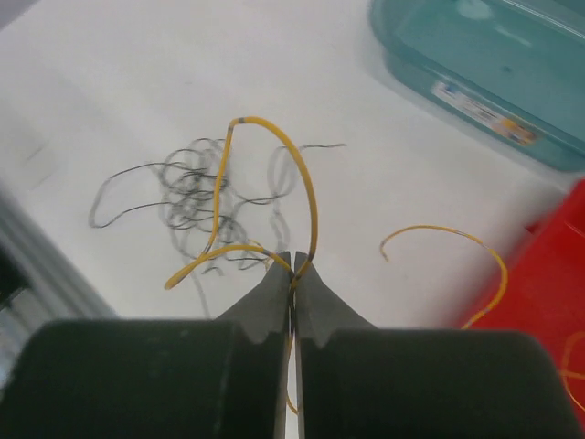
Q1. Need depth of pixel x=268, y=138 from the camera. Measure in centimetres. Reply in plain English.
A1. The depth of pixel x=268, y=138 is 46.8 cm.

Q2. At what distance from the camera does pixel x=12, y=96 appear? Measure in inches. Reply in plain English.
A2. The range from the camera to pixel x=12, y=96 is 19.8 in.

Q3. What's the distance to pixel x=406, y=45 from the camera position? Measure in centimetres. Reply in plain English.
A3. Measured from the camera, pixel x=406, y=45 is 40.8 cm away.

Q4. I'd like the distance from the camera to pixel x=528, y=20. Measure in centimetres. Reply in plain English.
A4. From where the picture was taken, pixel x=528, y=20 is about 49.9 cm away.

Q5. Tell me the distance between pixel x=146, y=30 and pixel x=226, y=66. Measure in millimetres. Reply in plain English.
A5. The vector from pixel x=146, y=30 to pixel x=226, y=66 has a length of 138 mm.

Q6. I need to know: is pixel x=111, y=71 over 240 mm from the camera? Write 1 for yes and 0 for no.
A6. 1

